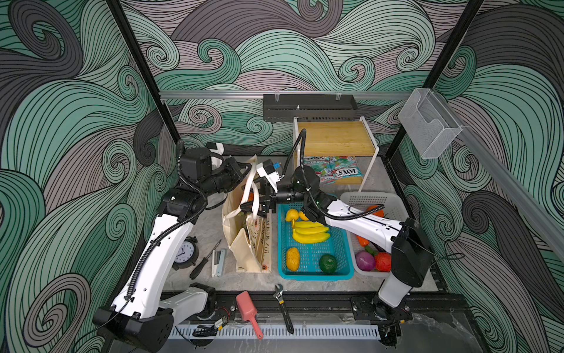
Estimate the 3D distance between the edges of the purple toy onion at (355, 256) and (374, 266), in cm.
7.5
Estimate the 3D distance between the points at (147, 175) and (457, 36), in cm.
133.3
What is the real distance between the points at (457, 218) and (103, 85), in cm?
133.3
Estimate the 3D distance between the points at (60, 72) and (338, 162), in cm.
94.8
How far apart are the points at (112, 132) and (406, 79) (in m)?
1.173
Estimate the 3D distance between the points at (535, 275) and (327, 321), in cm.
58.7
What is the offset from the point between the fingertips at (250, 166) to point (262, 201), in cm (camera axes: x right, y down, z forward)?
4.5, 9.8, -10.2
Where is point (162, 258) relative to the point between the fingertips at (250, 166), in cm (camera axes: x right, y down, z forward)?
-13.2, 18.4, -27.0
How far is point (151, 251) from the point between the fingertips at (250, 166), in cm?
35.3
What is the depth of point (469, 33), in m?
0.756
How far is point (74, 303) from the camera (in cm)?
59.8
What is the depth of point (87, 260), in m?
0.641
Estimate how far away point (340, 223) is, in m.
0.555
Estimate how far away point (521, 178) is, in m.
0.597
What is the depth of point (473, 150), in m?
0.702
